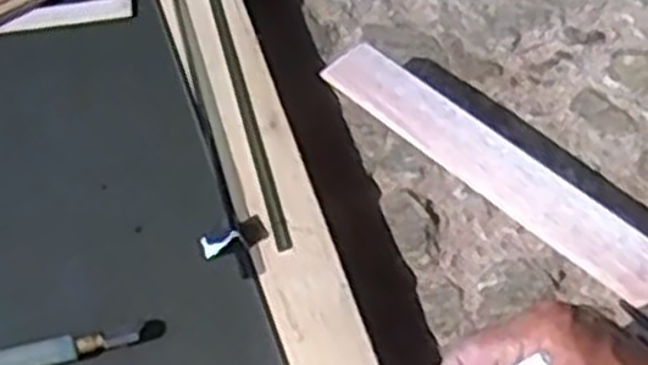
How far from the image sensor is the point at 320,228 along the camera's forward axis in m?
0.584

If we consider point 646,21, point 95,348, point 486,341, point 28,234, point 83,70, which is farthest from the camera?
point 646,21

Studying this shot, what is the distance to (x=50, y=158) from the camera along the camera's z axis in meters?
0.627

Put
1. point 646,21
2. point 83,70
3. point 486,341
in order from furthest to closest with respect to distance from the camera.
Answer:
point 646,21
point 83,70
point 486,341

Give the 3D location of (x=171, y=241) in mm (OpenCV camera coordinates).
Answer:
(-93, 36, 582)

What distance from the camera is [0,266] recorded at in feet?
1.934

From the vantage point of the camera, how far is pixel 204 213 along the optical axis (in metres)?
0.588

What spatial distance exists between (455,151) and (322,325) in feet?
0.471

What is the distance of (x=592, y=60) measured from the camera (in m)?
0.723

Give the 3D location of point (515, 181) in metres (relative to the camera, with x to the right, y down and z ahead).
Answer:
(0.117, -0.001, 0.596)

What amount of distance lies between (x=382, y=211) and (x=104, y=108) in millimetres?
201

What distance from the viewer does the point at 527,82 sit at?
2.327ft

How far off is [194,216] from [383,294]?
129 millimetres

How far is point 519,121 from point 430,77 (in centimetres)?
7.1

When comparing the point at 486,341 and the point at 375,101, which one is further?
the point at 375,101

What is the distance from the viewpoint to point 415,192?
0.655 m

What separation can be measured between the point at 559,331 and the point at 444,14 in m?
0.392

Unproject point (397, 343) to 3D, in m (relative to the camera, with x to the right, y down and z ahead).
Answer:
(0.044, 0.098, 0.587)

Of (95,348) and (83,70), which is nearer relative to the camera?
(95,348)

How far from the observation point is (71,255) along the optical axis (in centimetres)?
58.5

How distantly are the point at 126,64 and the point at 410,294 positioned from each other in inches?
10.01

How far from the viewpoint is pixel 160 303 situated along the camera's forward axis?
559 millimetres
